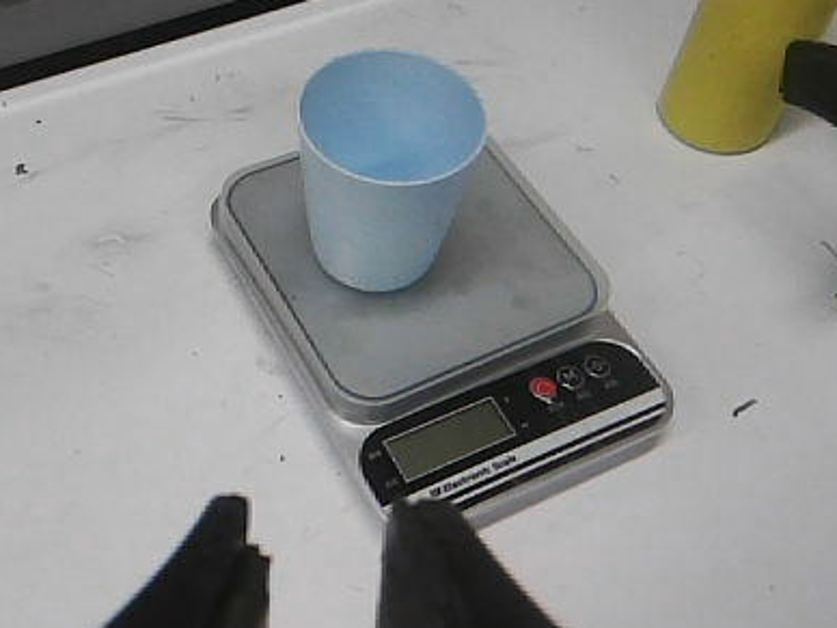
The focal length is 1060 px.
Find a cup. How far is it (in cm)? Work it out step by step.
Position in the image: (391, 124)
Edge pixels: (391, 50), (391, 290)
Span in the image = 290 − 50 = 240 px
True span ≈ 9.9 cm
Distance = focal length × true span / span in the image = 1060 × 9.9 / 240 = 43.7 cm
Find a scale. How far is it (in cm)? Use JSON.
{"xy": [482, 387], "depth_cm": 45.5}
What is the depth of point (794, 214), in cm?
56.0
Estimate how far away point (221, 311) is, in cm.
49.9
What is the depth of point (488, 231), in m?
0.488
